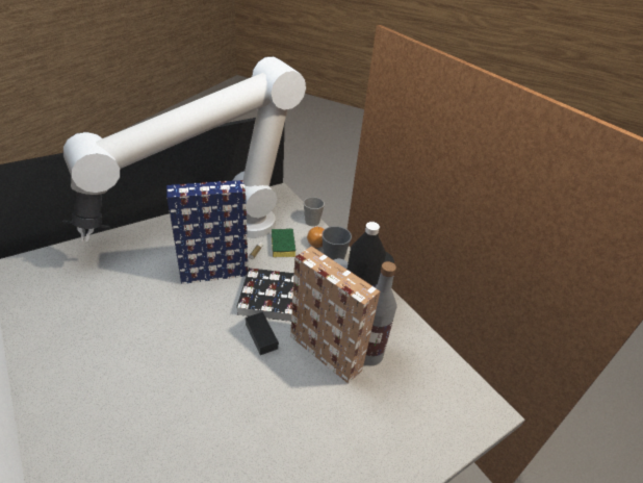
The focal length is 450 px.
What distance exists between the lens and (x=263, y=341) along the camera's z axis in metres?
1.12

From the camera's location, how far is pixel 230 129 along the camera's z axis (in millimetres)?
1509

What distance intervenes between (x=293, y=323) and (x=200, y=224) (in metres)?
0.35

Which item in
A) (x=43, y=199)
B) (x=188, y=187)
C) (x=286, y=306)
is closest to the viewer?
(x=188, y=187)

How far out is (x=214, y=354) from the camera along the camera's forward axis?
43.77 inches

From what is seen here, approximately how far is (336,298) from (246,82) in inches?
25.26

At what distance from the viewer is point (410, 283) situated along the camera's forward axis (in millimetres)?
1849

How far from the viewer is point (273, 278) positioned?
1.29 meters

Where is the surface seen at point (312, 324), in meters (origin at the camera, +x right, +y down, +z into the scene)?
(-0.021, 0.196, 1.068)

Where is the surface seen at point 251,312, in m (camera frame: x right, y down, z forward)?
(-0.187, 0.190, 1.205)

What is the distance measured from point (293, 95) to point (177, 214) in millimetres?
453

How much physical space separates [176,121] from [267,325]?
56.9 cm

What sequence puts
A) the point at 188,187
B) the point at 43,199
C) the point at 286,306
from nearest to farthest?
the point at 188,187 → the point at 286,306 → the point at 43,199

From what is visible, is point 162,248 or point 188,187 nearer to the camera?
point 188,187

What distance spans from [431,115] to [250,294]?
2.709 feet

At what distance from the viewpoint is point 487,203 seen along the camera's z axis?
1.39 m

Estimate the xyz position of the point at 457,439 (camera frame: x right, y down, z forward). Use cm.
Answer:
(29.8, 43.5, 99.0)

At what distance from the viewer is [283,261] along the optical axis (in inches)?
54.74

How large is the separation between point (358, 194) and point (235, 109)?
0.88 metres

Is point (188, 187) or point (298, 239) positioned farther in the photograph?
point (298, 239)

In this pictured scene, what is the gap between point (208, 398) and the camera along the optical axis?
3.349 feet

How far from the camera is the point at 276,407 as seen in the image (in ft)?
3.33

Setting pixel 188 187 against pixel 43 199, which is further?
pixel 43 199
